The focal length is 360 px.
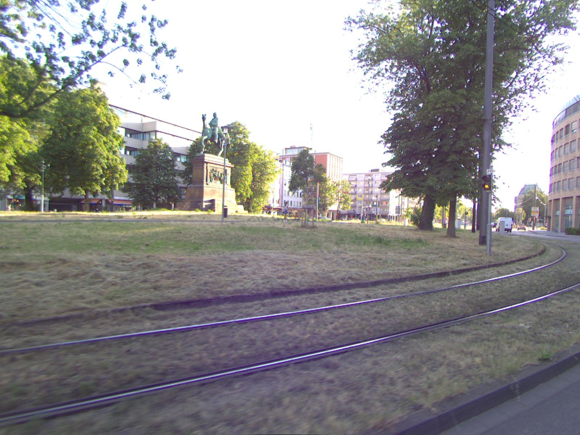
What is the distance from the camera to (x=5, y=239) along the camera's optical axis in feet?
30.7

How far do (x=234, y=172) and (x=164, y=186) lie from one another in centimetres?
1252

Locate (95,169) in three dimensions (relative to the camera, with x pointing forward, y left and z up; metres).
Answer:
(41.52, 22.70, 5.42)

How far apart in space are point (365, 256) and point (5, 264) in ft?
26.4

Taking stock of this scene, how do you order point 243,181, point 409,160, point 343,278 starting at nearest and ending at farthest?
1. point 343,278
2. point 409,160
3. point 243,181

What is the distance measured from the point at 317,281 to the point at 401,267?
3.01 meters

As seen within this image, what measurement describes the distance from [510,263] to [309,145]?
39.6 feet

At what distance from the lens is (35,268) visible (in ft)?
20.9

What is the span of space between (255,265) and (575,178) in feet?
269

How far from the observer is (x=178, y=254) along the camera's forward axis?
815 centimetres

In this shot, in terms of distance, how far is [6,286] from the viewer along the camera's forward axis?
5430 millimetres

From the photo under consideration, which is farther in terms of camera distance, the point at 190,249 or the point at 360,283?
the point at 190,249

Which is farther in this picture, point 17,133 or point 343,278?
point 17,133

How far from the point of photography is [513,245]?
17365 mm

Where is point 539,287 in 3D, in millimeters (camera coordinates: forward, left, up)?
(8007, -5578, -1500)

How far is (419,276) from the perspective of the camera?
8667 millimetres

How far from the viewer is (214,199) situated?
37456 mm

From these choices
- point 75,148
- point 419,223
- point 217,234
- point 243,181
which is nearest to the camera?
point 217,234

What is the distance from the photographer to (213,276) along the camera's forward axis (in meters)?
6.61

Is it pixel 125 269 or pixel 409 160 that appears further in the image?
pixel 409 160

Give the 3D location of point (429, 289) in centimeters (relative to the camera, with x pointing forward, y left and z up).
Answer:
(737, -287, -143)

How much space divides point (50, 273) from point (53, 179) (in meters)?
45.0

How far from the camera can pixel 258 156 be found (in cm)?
7144
